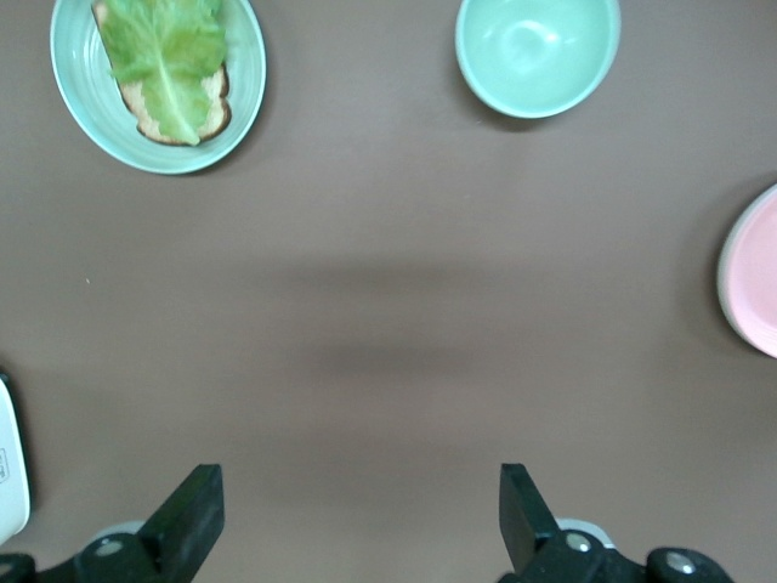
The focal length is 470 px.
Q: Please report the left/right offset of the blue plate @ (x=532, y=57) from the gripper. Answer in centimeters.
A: 14.1 centimeters to the right.
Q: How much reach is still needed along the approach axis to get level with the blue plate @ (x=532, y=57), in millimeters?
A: Around 297 millimeters.
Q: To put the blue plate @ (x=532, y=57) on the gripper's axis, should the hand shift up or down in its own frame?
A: Up.
